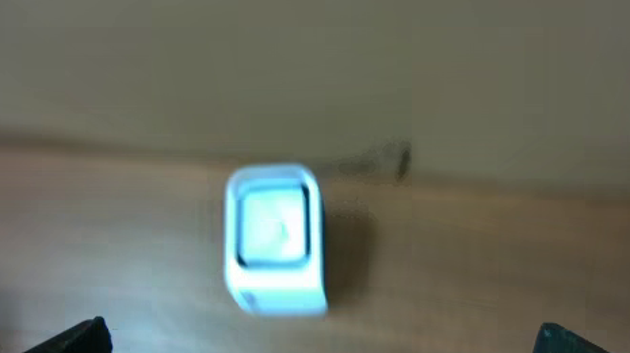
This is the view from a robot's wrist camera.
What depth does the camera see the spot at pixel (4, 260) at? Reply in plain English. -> I'd say 53.3 centimeters.
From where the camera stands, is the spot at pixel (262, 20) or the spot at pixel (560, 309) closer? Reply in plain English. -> Closer: the spot at pixel (262, 20)
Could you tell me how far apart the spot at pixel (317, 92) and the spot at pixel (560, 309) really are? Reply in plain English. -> Best guess: 29.7 centimeters.
